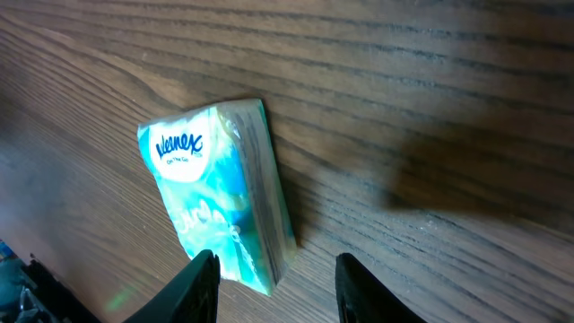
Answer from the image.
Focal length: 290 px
From where the picture was taken, the spot at pixel (406,87) is about 0.086 meters away.
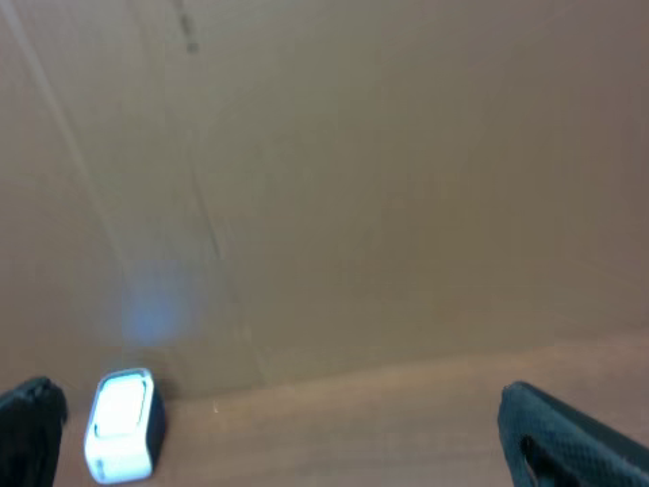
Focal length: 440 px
From where the picture was taken, the spot at pixel (442,140) is about 0.487 meters away.
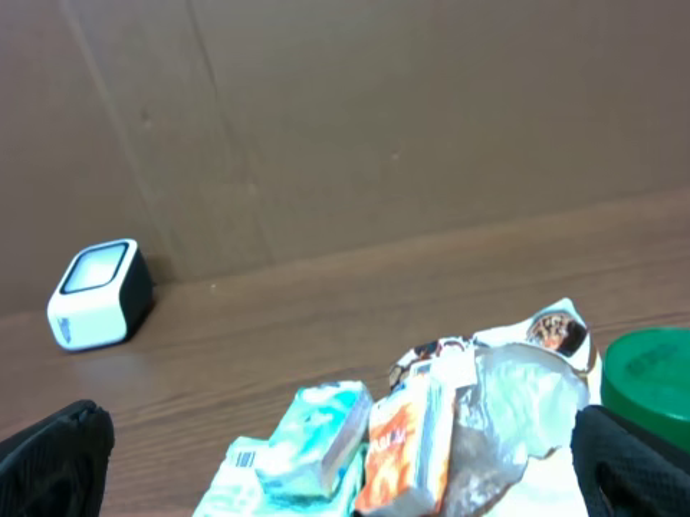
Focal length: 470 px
From where the picture was taken, the spot at pixel (434,196) is about 0.594 meters away.
